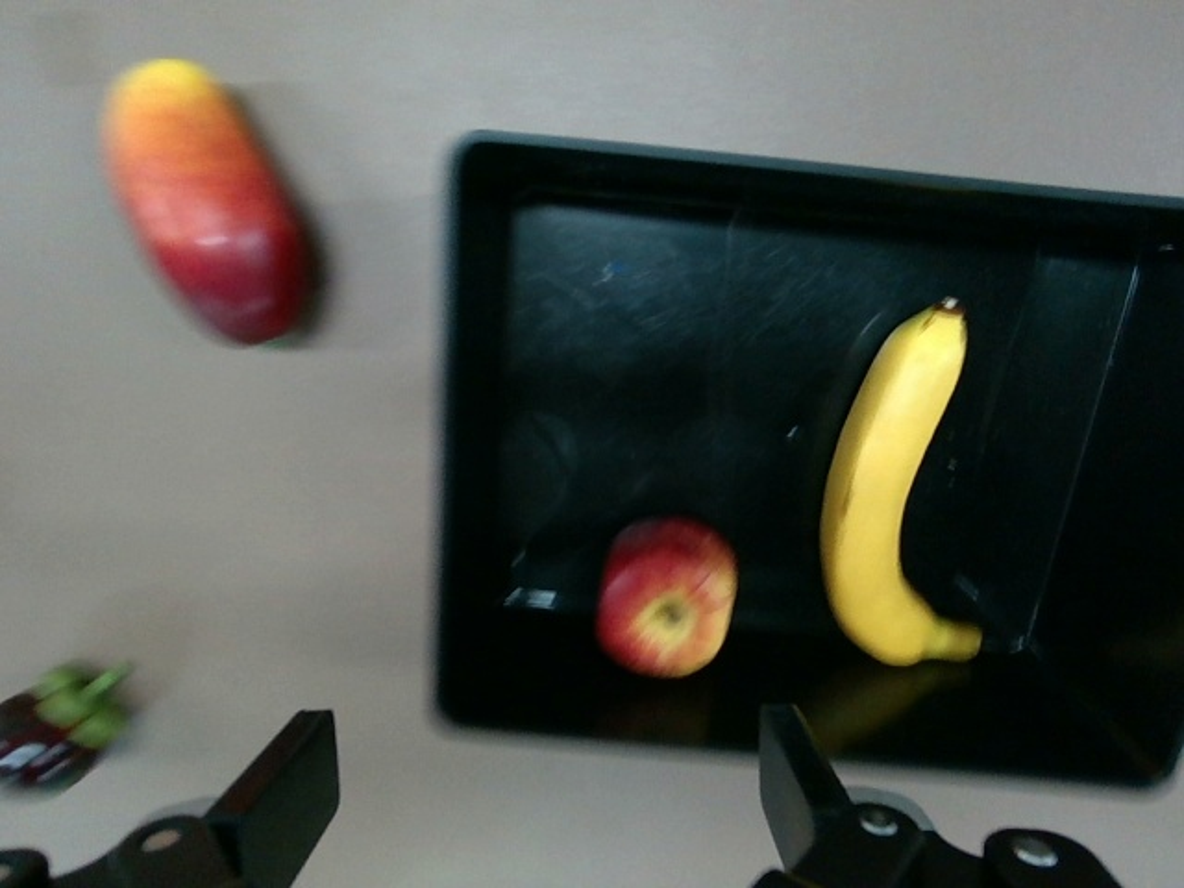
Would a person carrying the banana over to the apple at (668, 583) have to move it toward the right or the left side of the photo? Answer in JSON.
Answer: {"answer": "left"}
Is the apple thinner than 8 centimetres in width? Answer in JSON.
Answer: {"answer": true}
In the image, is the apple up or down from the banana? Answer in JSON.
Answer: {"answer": "down"}
